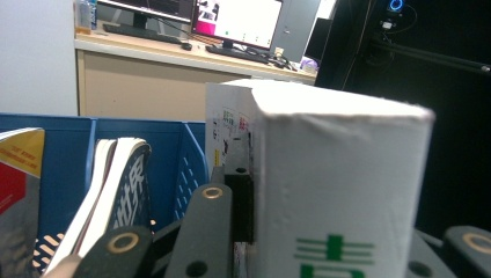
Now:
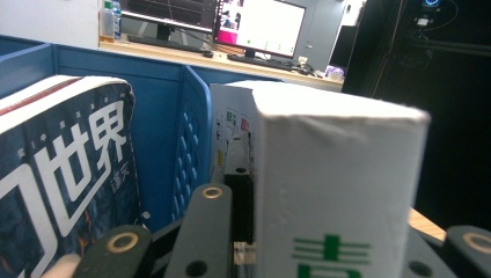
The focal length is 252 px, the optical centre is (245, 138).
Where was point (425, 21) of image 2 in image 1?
[389, 25]
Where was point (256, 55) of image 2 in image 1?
[234, 45]
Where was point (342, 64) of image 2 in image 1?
[316, 56]
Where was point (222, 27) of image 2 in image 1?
[201, 17]
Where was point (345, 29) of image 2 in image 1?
[320, 21]
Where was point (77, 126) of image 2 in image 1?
[125, 187]
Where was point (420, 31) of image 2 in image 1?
[385, 34]
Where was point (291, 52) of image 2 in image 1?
[268, 44]
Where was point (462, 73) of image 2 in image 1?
[417, 75]
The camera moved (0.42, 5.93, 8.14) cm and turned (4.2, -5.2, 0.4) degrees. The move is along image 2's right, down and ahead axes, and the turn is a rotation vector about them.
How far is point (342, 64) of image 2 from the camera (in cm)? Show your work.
Same point in image 1: (316, 56)
Lens distortion: small
Corrected for the turn = (316, 56) rotated by (-4.2, 5.2, -0.4) degrees = (339, 73)
Shift in y = 73 - 64 = 9 px, too small to triangulate
Depth by eye ~ 202.7 cm
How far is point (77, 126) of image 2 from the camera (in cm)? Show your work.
Same point in image 1: (125, 187)
Lens distortion: small
Corrected for the turn = (125, 187) rotated by (-4.2, 5.2, -0.4) degrees = (151, 205)
Shift in y = 205 - 126 = 79 px
Pixels from centre = 205 - 138 = 67 px
Depth = (focal length * move down - pixels from centre * move ahead) / shift = (252 * 5.93 - 67 * 8.14) / 79 = (1494.36 - 545.38) / 79 = 948.98 / 79 = 12.0 cm
